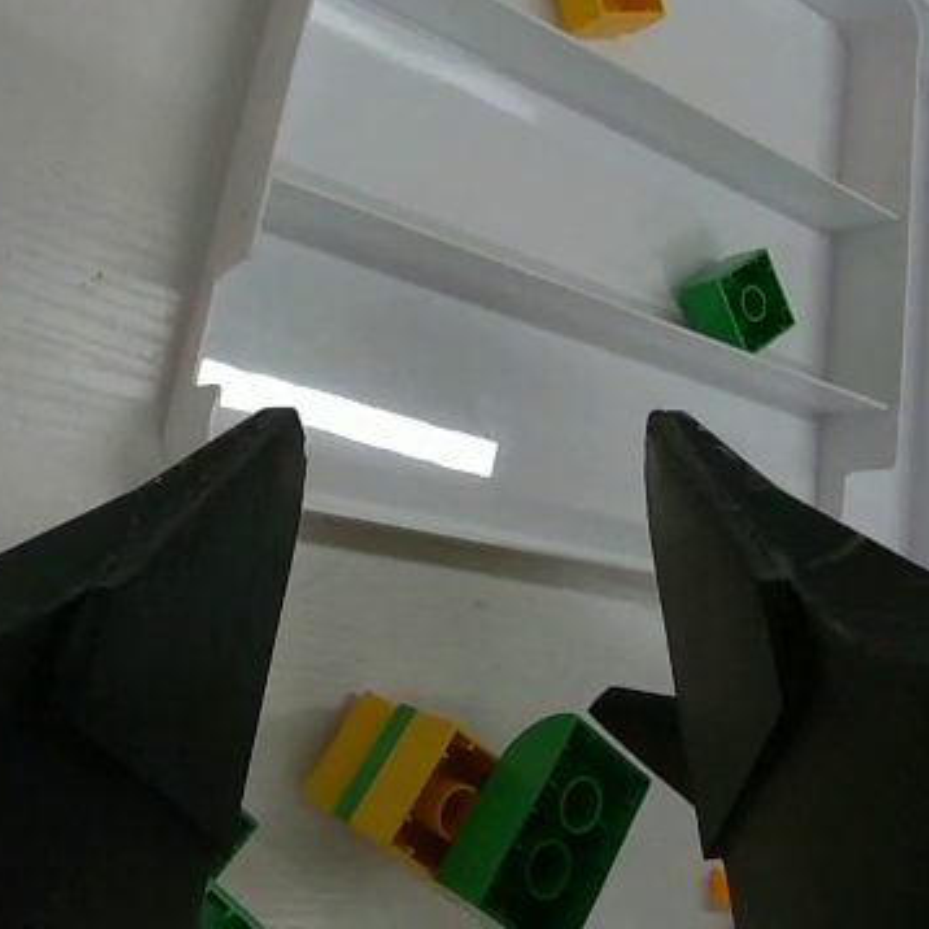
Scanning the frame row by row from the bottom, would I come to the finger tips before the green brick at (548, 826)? No.
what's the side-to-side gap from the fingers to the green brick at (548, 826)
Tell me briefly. That's 1.1 centimetres to the right.
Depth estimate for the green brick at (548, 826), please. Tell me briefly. 23.8 centimetres.
